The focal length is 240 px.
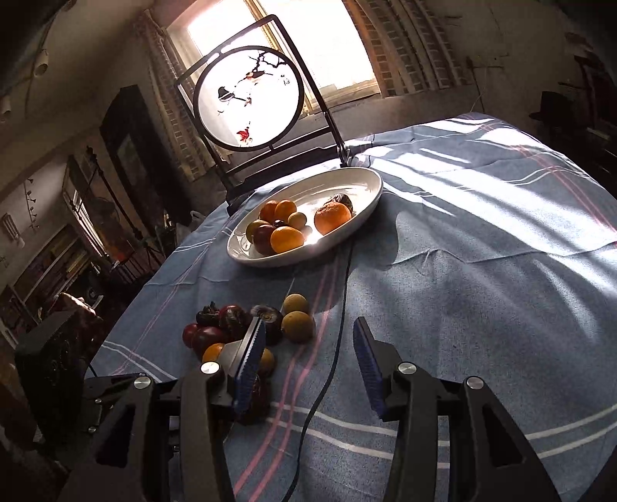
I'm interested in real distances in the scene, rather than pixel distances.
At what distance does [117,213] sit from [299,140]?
7.556 feet

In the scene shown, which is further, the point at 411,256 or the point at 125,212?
the point at 125,212

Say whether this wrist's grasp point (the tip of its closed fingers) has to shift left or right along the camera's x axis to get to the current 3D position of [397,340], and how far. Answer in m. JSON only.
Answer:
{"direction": "right", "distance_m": 0.060}

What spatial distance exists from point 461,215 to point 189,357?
1.180 ft

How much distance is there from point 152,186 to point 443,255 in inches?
75.68

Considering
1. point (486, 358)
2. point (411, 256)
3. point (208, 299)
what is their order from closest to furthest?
1. point (486, 358)
2. point (411, 256)
3. point (208, 299)

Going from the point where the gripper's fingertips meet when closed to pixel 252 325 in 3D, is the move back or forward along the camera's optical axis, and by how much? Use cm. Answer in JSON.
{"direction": "back", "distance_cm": 1.8}

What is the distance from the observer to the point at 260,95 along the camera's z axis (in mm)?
485

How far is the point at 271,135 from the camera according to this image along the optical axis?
551 mm

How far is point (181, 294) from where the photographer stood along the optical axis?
381 mm

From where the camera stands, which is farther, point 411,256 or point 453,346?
point 411,256

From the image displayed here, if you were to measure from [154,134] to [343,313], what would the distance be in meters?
1.939

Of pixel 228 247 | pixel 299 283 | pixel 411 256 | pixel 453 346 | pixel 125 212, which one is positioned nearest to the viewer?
pixel 453 346

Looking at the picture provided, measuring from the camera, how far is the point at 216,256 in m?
0.411

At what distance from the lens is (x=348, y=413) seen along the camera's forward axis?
12.4cm

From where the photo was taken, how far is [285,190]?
0.462 meters

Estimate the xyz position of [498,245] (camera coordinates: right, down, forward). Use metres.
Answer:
(0.178, -0.017, 0.172)

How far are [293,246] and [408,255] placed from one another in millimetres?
138

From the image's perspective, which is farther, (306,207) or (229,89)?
(229,89)

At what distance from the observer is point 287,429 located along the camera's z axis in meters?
0.133

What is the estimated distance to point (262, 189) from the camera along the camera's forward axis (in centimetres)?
68.2

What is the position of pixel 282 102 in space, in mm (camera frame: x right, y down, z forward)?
(-68, -402, 495)

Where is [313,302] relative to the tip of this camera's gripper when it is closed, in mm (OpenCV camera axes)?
(2, 2, 103)

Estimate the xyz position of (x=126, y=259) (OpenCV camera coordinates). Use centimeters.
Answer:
(-230.6, -4.4, 232.8)

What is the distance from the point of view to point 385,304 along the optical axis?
7.17 inches

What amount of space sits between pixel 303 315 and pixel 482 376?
0.145 metres

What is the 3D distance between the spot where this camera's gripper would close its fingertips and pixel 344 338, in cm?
6.0
